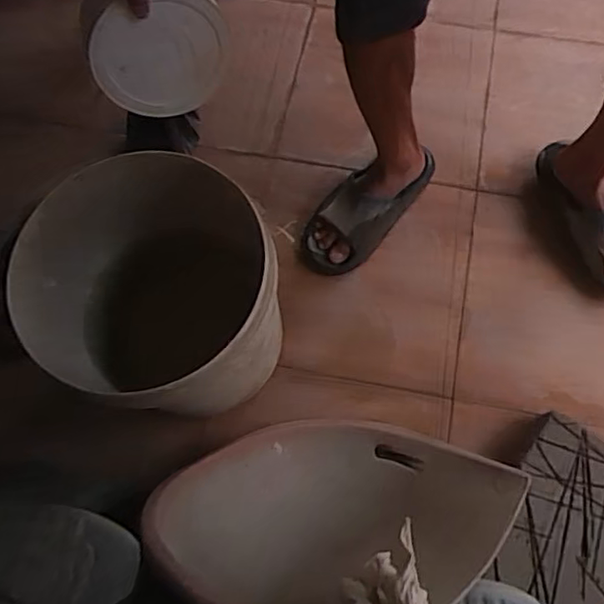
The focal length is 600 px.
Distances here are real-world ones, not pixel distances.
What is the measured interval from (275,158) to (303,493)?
0.611 metres

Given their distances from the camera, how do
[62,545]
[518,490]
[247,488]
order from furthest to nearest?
1. [247,488]
2. [518,490]
3. [62,545]

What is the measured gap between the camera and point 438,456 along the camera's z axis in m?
0.930

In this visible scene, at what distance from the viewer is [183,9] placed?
0.691 meters

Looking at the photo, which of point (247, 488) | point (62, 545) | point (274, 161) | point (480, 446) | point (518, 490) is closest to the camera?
point (62, 545)

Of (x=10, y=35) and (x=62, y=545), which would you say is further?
(x=10, y=35)

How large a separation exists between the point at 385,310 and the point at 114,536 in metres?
0.572

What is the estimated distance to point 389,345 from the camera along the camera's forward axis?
104.7 cm

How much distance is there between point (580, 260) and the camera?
1.047 meters

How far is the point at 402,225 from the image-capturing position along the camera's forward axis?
111.3 cm

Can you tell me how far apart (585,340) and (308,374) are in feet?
1.579

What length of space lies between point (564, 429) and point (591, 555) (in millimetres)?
171

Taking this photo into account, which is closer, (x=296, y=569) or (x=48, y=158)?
(x=296, y=569)

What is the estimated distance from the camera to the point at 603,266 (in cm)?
99.8

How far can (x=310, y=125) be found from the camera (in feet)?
3.858

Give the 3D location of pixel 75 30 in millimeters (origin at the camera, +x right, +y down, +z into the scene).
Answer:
(-527, -632, 1382)

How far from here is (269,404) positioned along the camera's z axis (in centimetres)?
102.9

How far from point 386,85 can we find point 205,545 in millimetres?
652

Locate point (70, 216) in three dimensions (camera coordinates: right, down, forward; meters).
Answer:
(-0.320, -0.119, 0.843)

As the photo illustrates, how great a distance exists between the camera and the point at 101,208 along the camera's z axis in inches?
34.99

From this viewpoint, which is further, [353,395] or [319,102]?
[319,102]

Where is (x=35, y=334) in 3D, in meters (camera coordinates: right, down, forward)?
(-0.317, 0.038, 0.741)

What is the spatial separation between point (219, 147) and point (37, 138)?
40.5 centimetres
